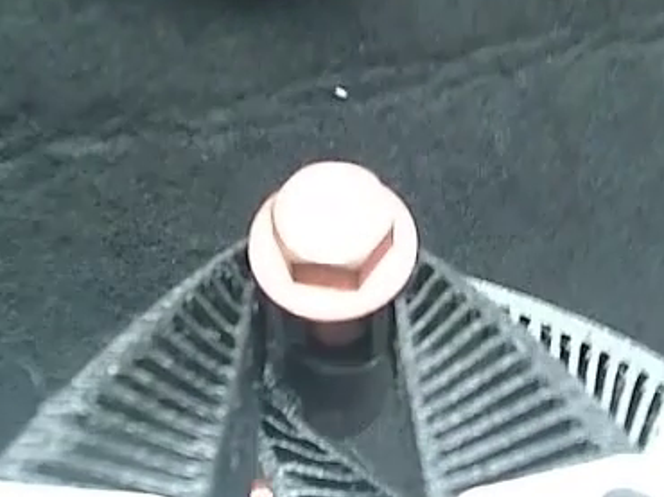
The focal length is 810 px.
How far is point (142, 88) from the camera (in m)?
0.228
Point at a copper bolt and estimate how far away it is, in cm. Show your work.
Location: (334, 234)
Endpoints: (276, 302), (388, 191)
Span in the image = √((388 - 276)² + (302 - 191)²) = 158 px
Physical span ≈ 2.2 cm
Distance from the camera = focal length × physical span / span in the image = 810 × 2.2 / 158 = 11.3 cm
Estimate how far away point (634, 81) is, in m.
0.265
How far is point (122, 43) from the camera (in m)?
0.231
